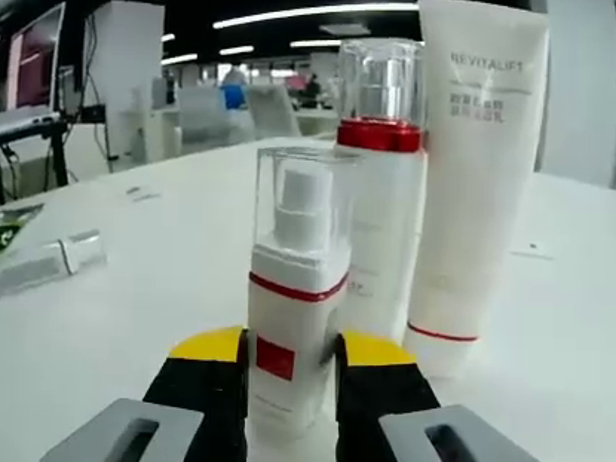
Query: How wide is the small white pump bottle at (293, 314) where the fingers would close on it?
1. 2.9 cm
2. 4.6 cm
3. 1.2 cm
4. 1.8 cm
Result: 1
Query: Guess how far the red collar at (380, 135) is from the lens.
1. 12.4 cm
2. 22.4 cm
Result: 1
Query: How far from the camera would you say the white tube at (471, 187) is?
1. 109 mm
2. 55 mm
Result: 1
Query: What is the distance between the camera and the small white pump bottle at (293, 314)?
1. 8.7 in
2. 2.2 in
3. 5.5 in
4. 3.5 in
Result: 4
